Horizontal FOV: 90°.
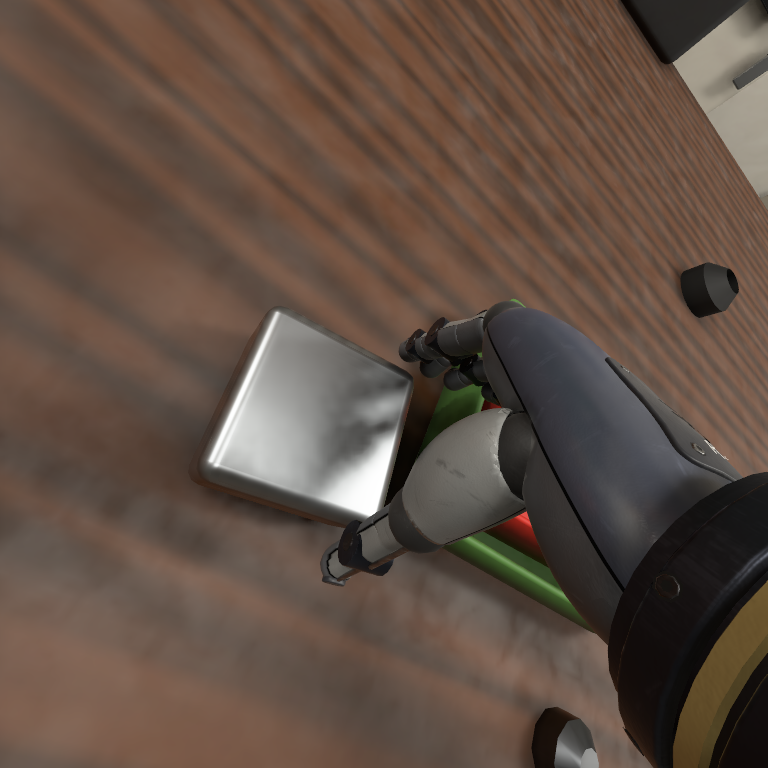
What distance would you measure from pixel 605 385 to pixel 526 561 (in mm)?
251

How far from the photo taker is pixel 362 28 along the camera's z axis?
347mm

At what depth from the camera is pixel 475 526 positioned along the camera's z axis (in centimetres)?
10.5

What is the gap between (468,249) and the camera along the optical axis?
352mm

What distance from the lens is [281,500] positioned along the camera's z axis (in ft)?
0.544

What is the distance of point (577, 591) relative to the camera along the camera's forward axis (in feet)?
0.239

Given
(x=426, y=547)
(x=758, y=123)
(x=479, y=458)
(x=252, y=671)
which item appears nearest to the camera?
(x=479, y=458)

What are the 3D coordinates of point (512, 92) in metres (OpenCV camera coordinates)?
(0.156, -0.354, 0.463)

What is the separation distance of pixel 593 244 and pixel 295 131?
384mm

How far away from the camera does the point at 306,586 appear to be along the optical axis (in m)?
0.212

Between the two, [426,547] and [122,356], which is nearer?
[426,547]

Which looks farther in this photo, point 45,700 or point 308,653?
point 308,653

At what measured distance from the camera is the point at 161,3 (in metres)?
0.249

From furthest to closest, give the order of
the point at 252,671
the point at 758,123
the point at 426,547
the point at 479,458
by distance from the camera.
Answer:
the point at 758,123, the point at 252,671, the point at 426,547, the point at 479,458

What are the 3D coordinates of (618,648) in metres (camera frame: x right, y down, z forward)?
(0.039, 0.044, 0.063)

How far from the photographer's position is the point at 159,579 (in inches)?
7.07

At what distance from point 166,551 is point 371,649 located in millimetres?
128

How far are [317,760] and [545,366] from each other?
23.2 centimetres

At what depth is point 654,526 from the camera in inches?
2.54

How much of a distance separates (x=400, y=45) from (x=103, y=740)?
1.764 ft

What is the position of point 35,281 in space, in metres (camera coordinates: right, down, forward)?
(-0.166, -0.049, 0.181)

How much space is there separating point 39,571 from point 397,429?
166 mm

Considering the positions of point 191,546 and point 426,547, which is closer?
point 426,547
